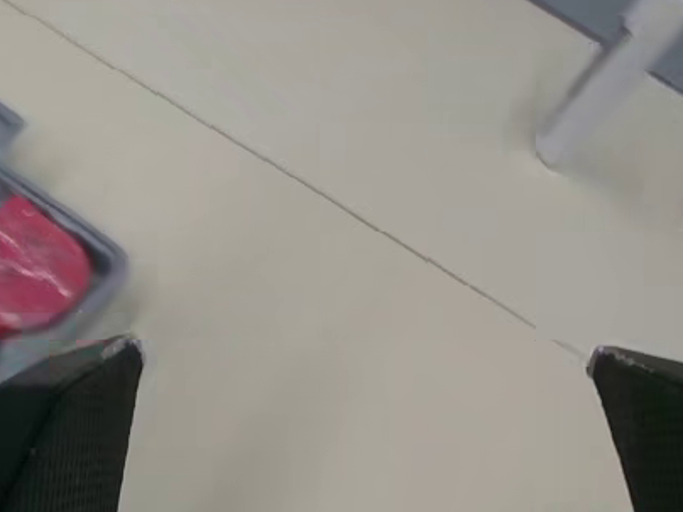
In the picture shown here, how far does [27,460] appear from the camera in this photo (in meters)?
0.061

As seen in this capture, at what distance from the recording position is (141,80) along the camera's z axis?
1.292 ft

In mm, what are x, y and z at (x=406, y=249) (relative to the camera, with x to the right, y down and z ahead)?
(37, -3, 385)

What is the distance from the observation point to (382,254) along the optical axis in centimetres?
37.5

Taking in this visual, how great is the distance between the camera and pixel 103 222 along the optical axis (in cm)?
31.4

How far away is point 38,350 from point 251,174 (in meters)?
0.164

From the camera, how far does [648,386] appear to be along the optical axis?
0.085 m

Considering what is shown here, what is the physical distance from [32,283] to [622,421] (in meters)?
0.235

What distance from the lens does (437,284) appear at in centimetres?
37.4

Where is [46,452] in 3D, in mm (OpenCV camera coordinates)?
(-30, 20, 64)

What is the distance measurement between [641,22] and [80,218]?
35.7 centimetres

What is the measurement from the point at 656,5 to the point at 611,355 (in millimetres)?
401

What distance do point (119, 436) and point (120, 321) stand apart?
203mm

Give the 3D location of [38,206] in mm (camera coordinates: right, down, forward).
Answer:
(-134, -21, 292)

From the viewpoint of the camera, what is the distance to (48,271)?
268 mm

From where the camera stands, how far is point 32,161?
1.052 ft

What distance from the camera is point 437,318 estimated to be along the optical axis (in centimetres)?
35.7
